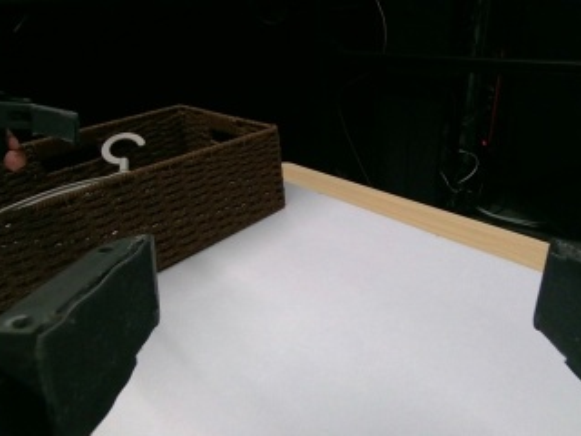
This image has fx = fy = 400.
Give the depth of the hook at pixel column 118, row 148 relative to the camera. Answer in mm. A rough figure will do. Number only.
648

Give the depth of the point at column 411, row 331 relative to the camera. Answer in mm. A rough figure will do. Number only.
349

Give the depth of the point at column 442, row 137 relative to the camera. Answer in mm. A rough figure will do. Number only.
1492

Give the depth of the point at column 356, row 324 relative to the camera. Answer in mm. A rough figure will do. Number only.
364

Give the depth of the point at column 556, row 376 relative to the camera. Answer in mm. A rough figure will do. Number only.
291

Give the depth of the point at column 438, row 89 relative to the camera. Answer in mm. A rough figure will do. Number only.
1399

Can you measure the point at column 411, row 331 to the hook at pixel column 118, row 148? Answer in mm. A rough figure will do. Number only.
533

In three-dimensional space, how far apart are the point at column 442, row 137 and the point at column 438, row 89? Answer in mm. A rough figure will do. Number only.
184

